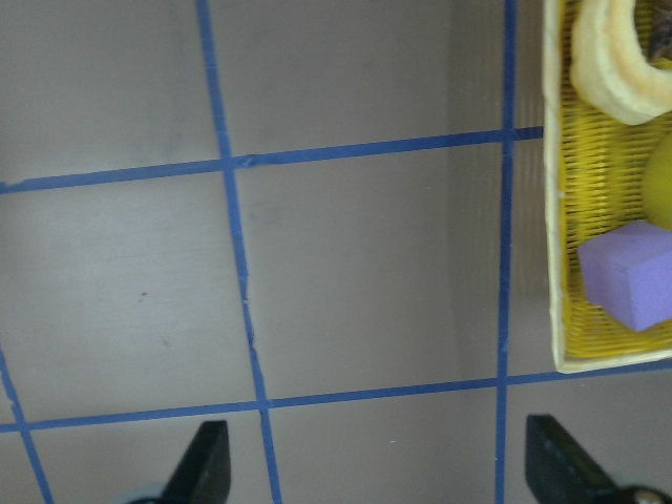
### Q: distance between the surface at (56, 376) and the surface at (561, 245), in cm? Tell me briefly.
As the crow flies, the surface at (56, 376) to the surface at (561, 245) is 46.7 cm.

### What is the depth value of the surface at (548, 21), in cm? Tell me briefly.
The surface at (548, 21) is at a depth of 31.9 cm.

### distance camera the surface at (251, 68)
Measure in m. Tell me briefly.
The distance between the lens and the surface at (251, 68) is 0.384 m.

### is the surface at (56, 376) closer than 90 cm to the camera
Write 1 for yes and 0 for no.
1

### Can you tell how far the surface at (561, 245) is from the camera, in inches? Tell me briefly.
The distance from the camera to the surface at (561, 245) is 14.3 in.

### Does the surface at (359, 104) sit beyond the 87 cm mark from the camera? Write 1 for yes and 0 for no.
0

